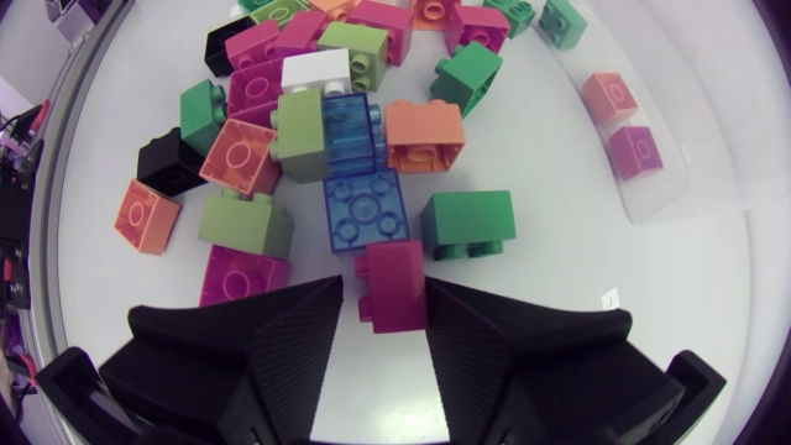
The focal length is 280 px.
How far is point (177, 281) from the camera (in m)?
0.119
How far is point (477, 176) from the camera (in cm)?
13.7
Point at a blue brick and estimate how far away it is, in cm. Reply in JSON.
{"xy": [361, 214], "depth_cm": 11.1}
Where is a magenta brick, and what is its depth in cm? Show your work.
Pixel: (396, 287)
Edge pixels: (367, 290), (424, 283)
Size in the image = sqrt((424 - 367)^2 + (290 - 283)^2) = 57 px
Physical size ≈ 2.0 cm
Depth = focal length * physical size / size in the image = 280 * 2.0 / 57 = 9.8 cm
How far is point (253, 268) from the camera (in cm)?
11.0
